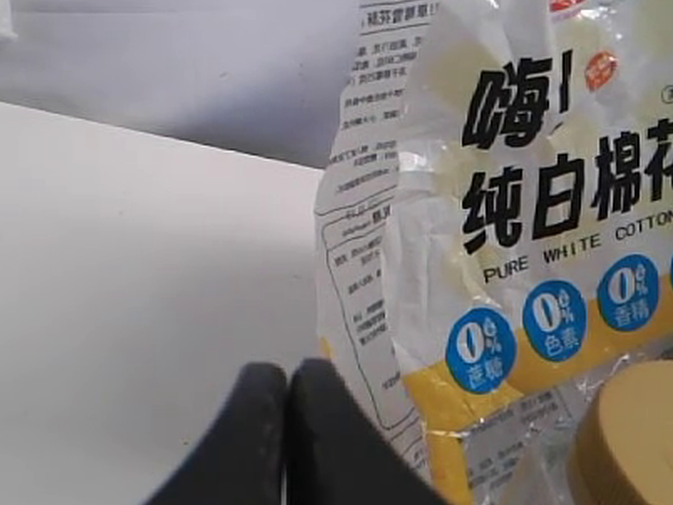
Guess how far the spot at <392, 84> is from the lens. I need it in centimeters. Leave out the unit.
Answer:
23.7
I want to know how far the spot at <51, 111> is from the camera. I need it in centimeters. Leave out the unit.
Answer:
69.2
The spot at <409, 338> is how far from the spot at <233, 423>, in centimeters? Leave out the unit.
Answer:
15.8
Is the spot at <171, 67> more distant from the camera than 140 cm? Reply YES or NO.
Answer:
NO
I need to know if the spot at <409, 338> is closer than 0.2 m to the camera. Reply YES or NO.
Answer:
NO
